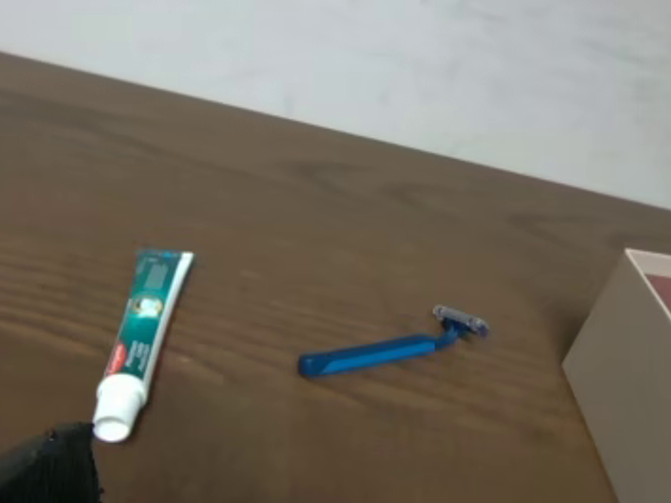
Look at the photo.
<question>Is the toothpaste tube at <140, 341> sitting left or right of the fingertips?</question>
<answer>Left</answer>
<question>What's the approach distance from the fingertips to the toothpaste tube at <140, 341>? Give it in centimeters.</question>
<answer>Approximately 17.1 cm</answer>
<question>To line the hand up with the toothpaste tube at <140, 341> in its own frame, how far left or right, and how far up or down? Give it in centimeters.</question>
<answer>Left by 11.4 cm, down by 10.5 cm</answer>
